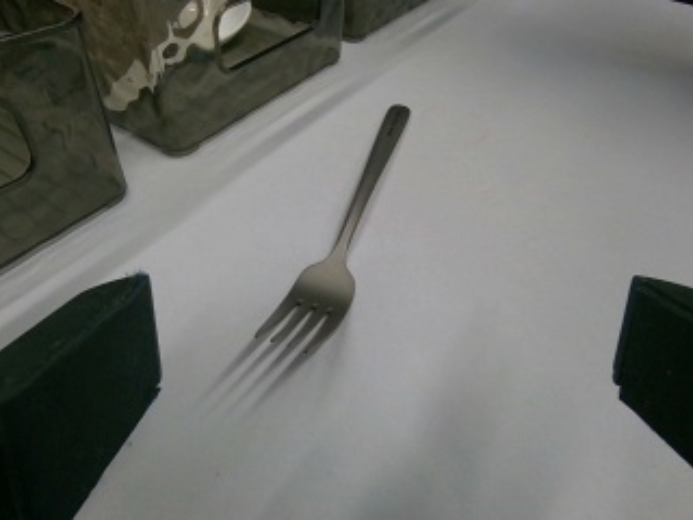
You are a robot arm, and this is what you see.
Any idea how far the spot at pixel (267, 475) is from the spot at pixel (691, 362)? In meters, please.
0.110

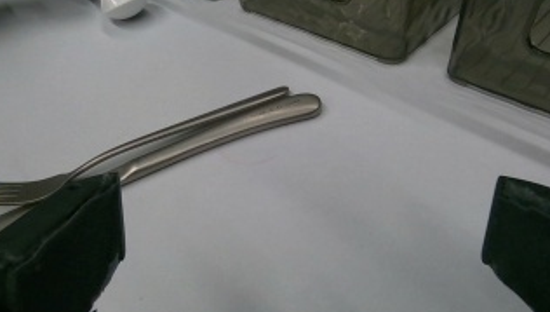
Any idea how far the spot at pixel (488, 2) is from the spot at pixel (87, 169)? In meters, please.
0.219

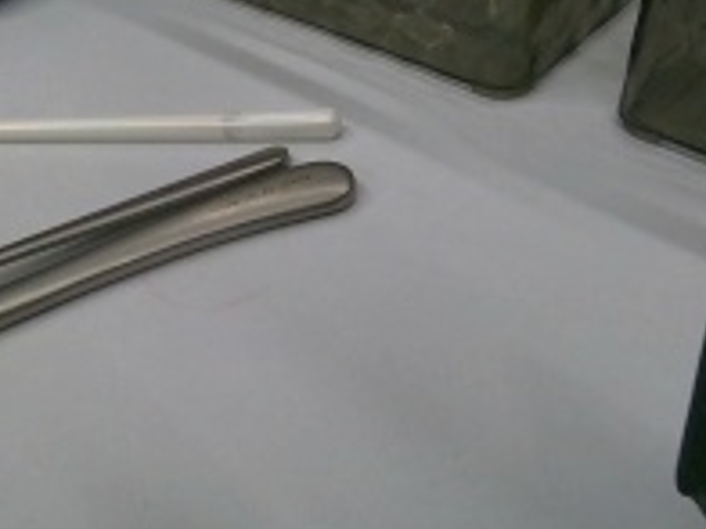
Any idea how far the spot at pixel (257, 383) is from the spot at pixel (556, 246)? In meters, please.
0.078

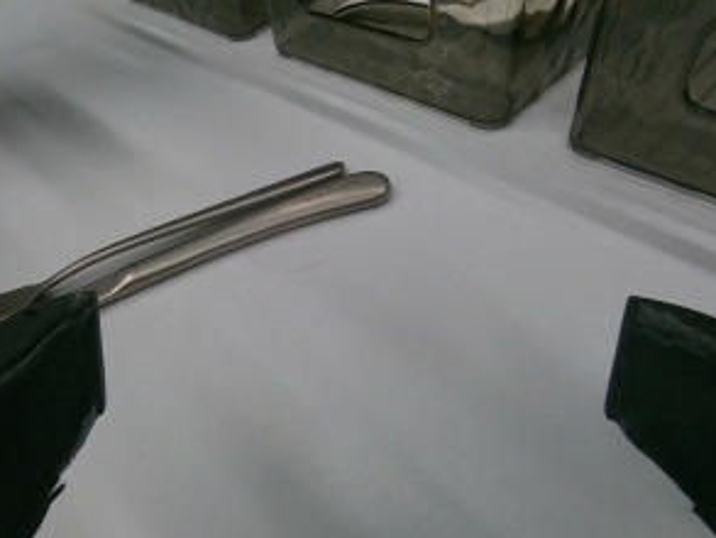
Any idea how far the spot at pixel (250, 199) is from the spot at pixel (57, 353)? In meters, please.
0.151

